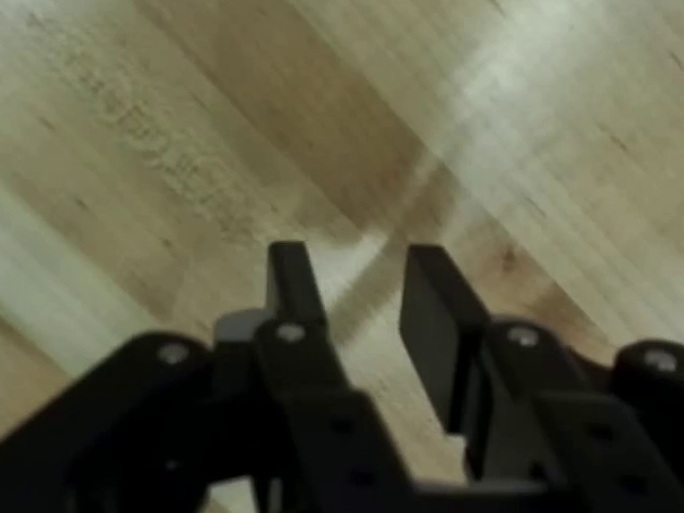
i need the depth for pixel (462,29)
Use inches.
7.9 in
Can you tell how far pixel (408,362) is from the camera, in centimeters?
22.1 cm
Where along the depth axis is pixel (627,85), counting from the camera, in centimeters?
21.2 cm
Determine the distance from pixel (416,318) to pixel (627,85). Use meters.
0.087 m
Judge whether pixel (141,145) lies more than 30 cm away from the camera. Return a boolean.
False
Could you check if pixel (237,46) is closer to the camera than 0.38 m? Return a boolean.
True
